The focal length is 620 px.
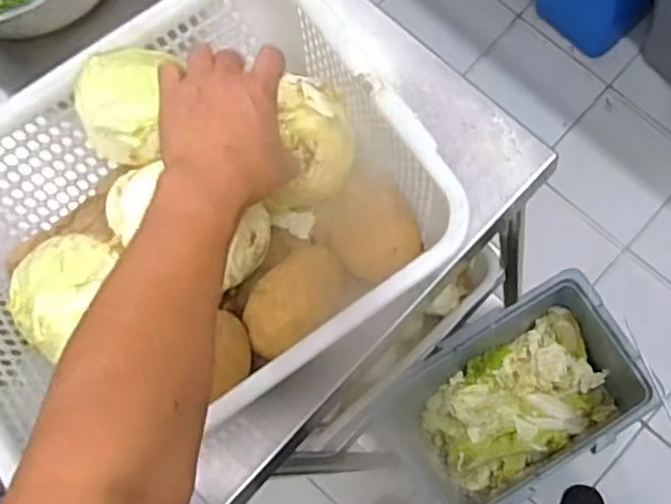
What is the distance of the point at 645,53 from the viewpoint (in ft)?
5.100

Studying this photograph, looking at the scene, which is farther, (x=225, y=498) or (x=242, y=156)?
(x=225, y=498)

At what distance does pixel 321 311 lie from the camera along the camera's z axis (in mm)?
588

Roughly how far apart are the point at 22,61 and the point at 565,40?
131.3 cm

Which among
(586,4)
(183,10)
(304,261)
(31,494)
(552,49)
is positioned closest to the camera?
(31,494)

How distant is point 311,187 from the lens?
0.657 m

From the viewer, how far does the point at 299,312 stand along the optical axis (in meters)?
0.576

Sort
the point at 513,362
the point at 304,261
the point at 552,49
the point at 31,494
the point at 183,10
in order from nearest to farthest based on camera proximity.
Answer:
the point at 31,494, the point at 304,261, the point at 183,10, the point at 513,362, the point at 552,49

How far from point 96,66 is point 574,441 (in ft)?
2.887

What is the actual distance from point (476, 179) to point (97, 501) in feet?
1.536

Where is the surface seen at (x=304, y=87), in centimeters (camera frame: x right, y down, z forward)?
(-1.9, -15.1, 65.4)

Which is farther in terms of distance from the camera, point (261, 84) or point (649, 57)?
point (649, 57)

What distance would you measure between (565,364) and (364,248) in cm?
60.8

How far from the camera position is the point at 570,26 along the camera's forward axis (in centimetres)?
161.6

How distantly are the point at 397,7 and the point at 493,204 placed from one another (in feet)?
4.369

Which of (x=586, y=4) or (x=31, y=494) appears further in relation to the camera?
(x=586, y=4)

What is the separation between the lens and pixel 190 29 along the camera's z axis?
676 millimetres

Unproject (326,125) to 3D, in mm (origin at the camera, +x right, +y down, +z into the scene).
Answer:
(1, -116, 644)

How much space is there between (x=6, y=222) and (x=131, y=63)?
0.237 m

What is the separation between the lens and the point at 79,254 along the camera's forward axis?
0.606 metres

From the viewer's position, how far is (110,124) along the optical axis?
0.606m

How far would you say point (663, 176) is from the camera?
148.6cm

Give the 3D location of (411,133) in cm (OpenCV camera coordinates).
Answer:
(6.9, -9.7, 54.7)
